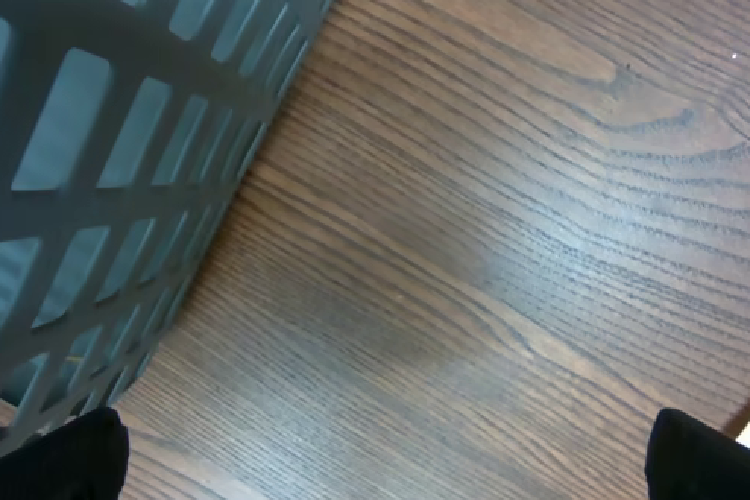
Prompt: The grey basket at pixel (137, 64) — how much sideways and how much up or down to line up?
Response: Left: 4.8 cm, then up: 6.5 cm

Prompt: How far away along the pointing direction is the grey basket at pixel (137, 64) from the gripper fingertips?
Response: 3.5 cm

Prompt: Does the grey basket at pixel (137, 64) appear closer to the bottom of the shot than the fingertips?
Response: No

